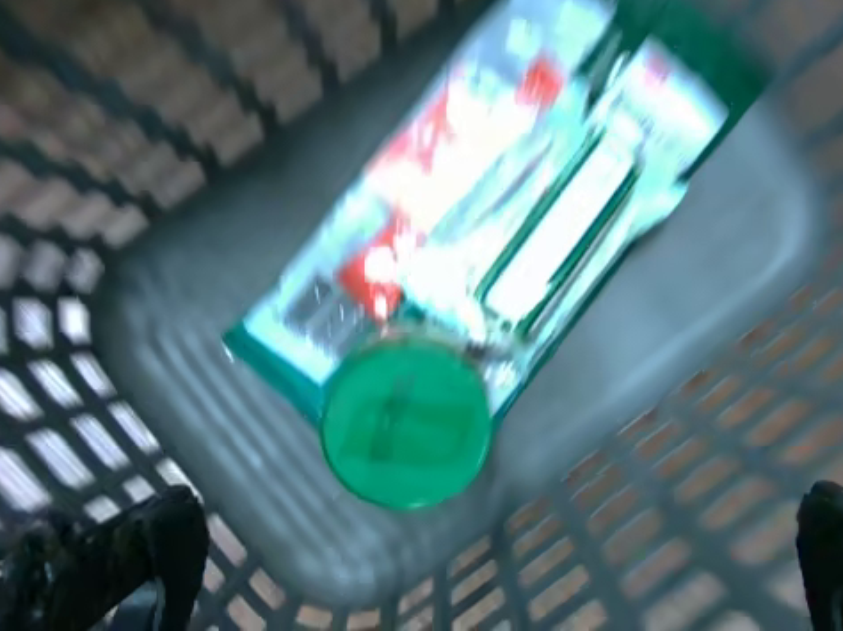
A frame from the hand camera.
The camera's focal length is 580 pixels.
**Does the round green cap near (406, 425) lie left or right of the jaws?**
My answer: left.

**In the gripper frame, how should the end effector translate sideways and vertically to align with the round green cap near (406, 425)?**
It's 0.036 m to the left and 0.062 m down.

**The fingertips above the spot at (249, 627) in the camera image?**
Yes.

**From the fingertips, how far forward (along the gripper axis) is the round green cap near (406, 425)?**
0.106 m more.

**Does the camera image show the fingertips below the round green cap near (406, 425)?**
Yes.

